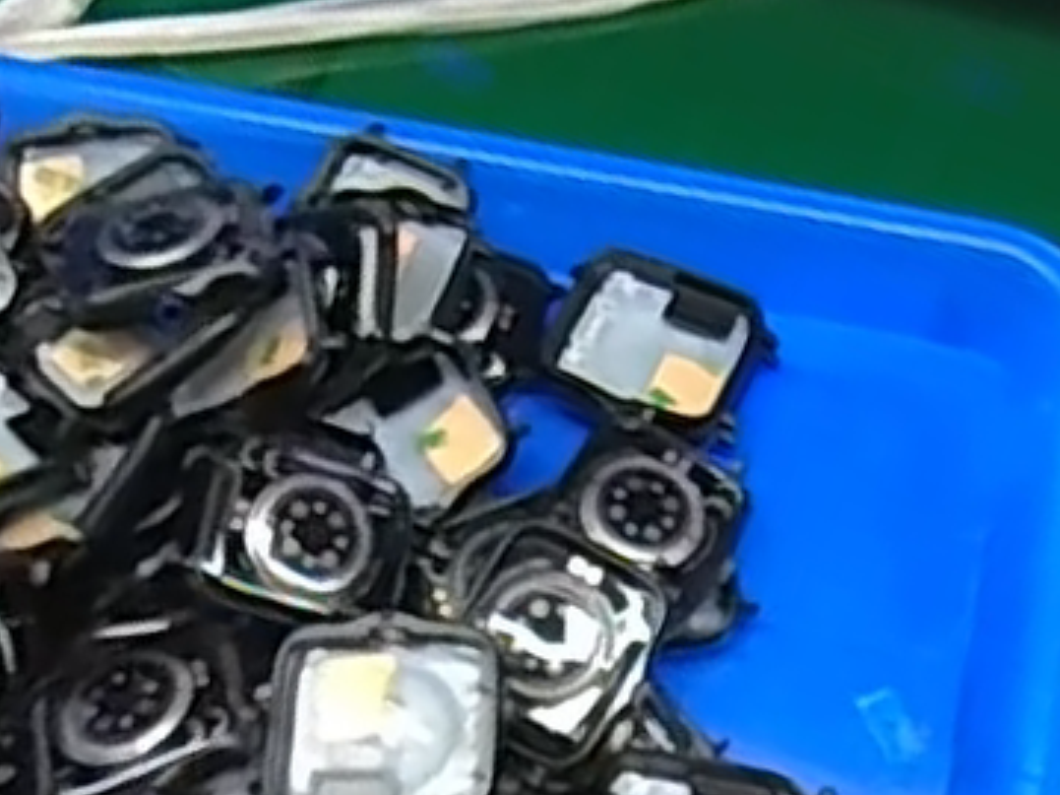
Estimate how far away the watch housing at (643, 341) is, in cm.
41.0
